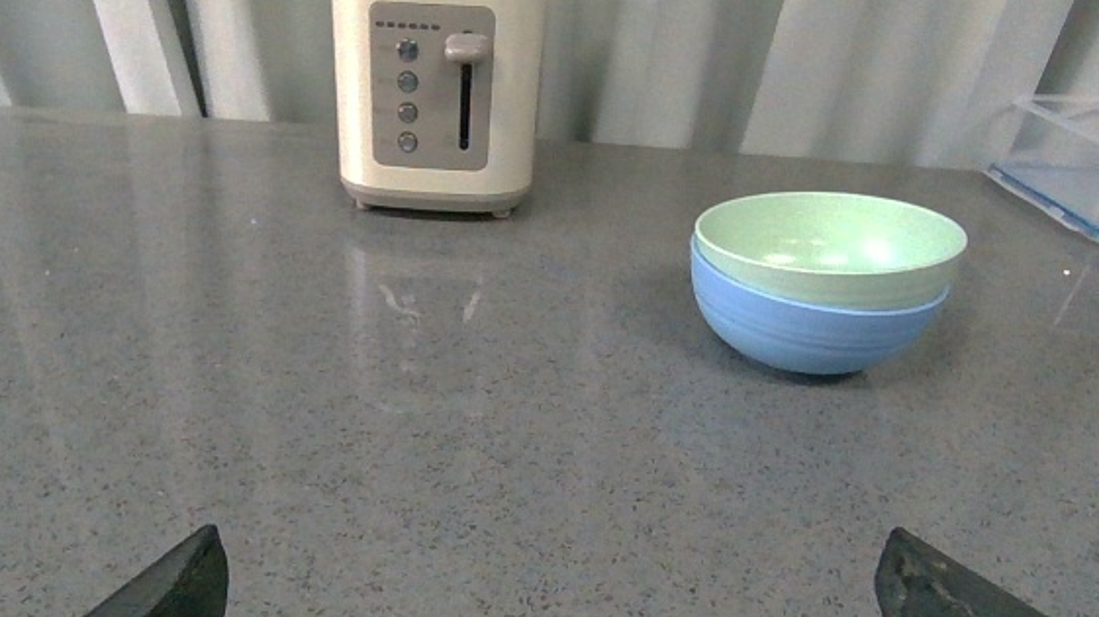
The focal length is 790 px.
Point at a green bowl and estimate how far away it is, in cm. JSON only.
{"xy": [845, 251], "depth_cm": 46.0}
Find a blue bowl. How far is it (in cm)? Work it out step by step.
Pixel: (778, 332)
Edge pixels: (697, 296), (916, 340)
Apparent size = √((916 - 697)² + (340 - 296)²) = 223 px
Real size ≈ 11.2 cm
Depth = focal length · real size / apparent size = 790 · 11.2 / 223 = 39.7 cm
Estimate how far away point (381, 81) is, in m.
0.534
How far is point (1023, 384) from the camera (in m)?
0.428
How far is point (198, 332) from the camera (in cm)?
44.9
